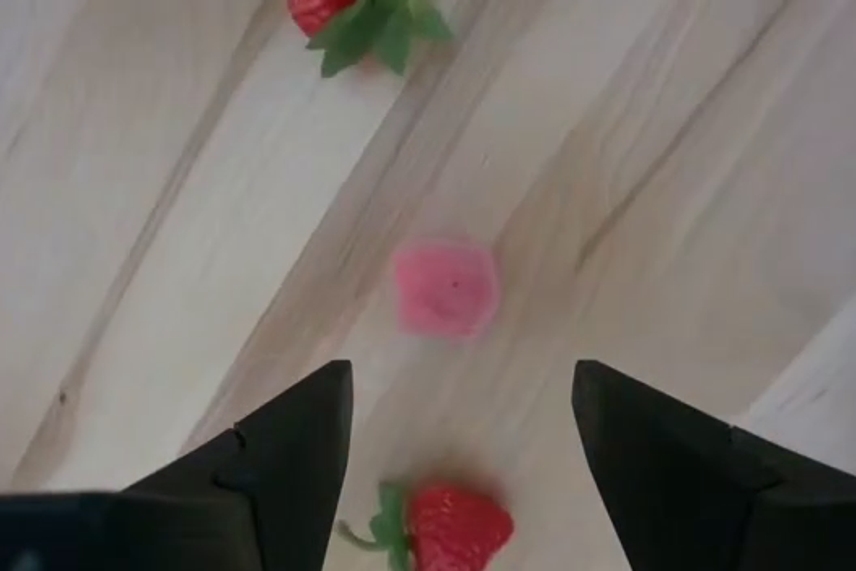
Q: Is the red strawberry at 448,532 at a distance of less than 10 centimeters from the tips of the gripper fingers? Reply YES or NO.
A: YES
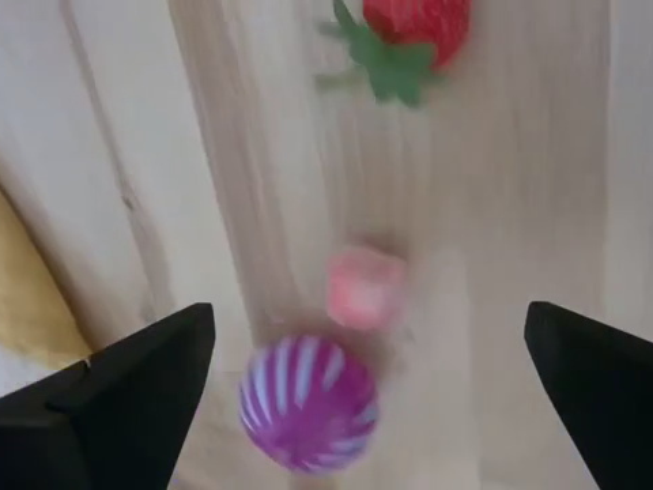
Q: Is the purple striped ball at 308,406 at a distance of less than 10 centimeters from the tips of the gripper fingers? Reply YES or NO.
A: YES
